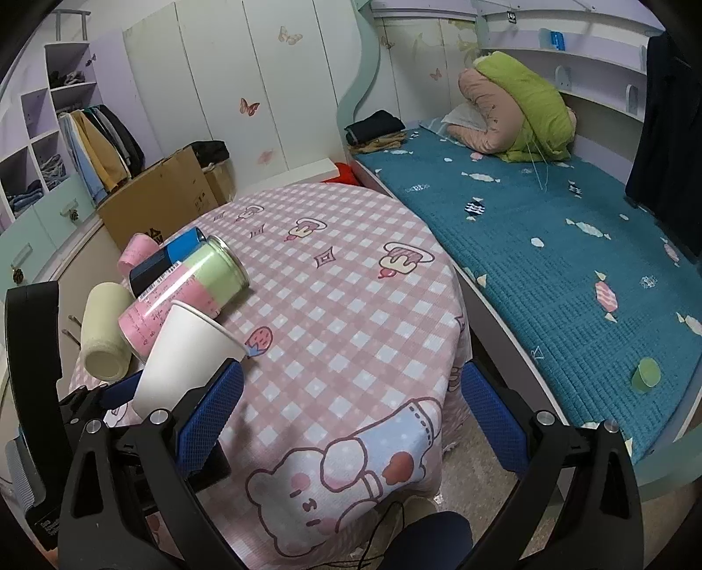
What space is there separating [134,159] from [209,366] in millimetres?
1652

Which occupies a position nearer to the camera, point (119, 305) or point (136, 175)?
point (119, 305)

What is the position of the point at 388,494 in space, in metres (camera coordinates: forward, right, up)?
(0.118, 0.021, -0.117)

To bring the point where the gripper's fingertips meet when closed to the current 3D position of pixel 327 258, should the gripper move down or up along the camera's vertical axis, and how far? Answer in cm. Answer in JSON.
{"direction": "up", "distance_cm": 6.4}

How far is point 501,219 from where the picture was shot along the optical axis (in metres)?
0.716

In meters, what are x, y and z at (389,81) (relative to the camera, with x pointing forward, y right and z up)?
(1.330, 0.244, 1.277)

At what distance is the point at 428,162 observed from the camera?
1.131 meters

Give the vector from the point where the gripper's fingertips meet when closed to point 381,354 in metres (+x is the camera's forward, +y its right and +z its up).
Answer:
(0.056, 0.020, -0.012)

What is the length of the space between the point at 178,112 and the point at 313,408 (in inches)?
70.17

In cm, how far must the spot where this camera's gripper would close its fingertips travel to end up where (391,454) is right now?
6.5

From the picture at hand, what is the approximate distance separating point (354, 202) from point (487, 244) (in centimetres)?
45.9

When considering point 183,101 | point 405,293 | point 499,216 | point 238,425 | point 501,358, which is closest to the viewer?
point 238,425

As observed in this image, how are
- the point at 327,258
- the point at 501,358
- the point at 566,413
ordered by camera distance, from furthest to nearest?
the point at 501,358, the point at 566,413, the point at 327,258

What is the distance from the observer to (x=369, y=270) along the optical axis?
25.1 cm

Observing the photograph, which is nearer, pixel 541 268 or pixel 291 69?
pixel 541 268

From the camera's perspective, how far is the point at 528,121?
34.29 inches

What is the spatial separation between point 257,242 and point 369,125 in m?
1.303

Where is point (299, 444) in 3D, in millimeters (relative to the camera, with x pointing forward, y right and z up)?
(148, -32, -101)

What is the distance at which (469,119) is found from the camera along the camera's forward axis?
3.780 ft

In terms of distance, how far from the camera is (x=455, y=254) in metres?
0.669

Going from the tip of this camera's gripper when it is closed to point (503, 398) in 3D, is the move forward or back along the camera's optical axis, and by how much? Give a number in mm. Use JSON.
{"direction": "back", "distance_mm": 53}

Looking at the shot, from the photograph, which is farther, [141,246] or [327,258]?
[141,246]

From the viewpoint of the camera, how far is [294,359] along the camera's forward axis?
0.198 m

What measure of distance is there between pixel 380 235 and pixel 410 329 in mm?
129

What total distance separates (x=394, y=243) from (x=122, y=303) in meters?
0.323

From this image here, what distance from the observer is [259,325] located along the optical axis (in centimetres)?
23.2

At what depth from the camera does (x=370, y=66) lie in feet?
4.048
